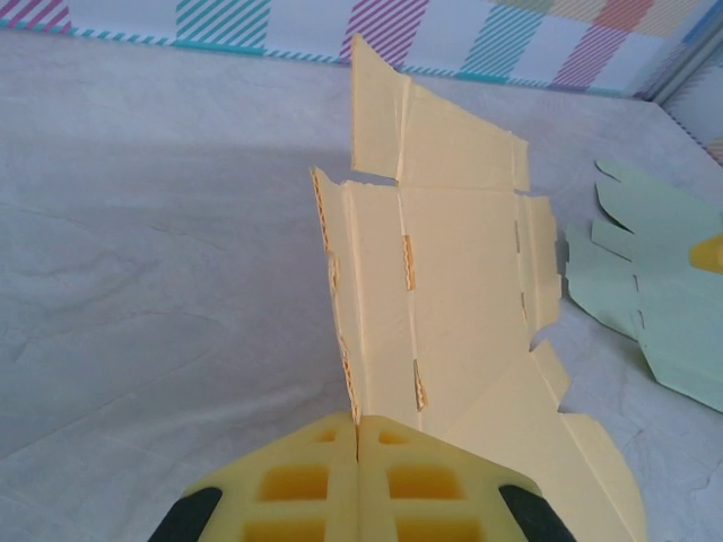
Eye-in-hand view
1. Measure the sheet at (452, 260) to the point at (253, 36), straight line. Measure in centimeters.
38.3 cm.
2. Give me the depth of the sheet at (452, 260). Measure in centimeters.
19.1 cm.
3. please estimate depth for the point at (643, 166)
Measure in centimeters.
57.0 cm.
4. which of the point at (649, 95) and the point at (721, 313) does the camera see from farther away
The point at (649, 95).
